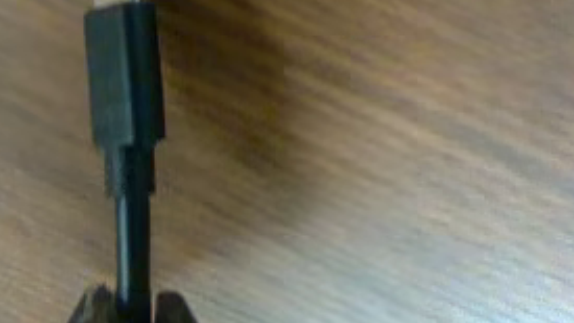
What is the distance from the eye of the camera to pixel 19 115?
101mm

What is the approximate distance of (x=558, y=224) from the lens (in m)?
0.106

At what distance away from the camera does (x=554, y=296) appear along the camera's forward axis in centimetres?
11.0

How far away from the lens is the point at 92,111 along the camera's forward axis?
0.091 meters

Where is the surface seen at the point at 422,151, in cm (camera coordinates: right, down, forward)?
(1.9, -0.2, 10.2)

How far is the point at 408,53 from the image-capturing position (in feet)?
0.321

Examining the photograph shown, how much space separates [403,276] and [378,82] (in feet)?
0.098

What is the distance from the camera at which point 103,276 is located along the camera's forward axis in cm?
11.0

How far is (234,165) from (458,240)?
0.034 meters

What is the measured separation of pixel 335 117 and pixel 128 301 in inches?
1.52

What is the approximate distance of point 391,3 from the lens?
0.314 ft

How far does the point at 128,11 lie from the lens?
8.7 centimetres

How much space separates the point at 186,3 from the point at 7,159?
0.039m

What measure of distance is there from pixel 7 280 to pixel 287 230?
4.7 centimetres

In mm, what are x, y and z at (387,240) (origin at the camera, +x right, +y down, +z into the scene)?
(14, 11, 107)

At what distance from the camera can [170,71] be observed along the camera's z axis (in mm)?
98

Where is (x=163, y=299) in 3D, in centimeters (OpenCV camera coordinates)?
(-1.6, 1.8, 8.9)

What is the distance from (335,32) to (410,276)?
38 mm
